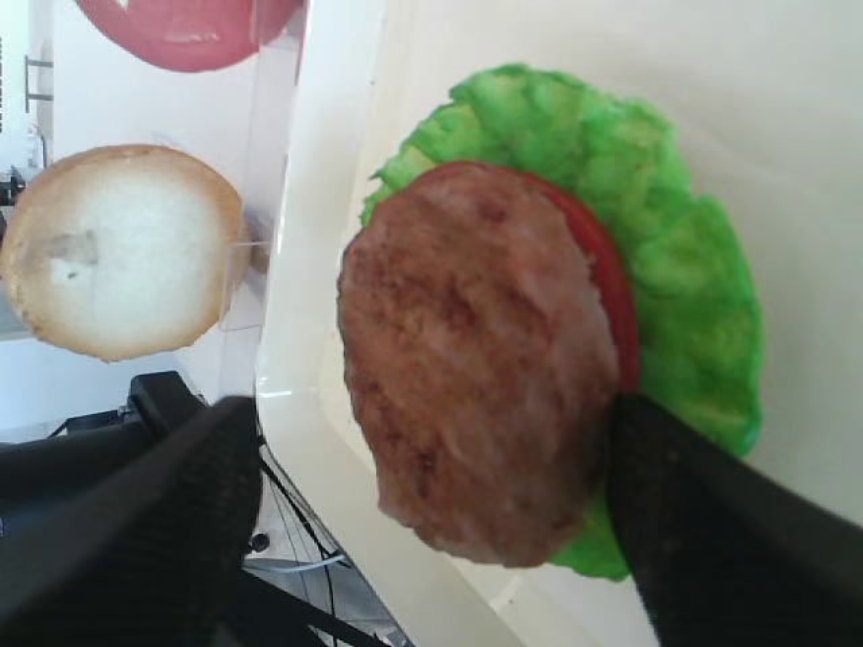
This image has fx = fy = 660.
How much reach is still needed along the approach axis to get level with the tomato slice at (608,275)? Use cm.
2

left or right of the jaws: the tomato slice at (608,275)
right

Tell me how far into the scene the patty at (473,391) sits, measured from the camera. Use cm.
12

